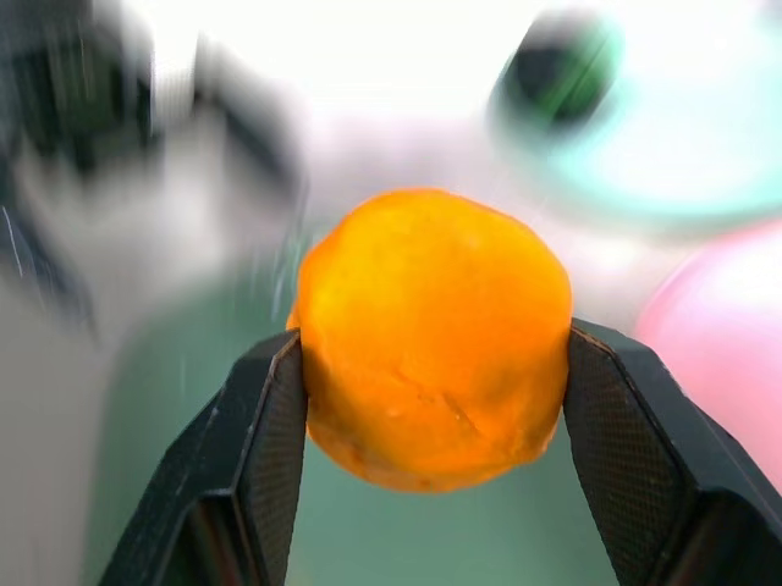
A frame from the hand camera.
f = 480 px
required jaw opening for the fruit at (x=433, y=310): 0.049 m.
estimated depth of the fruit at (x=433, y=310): 0.084 m.
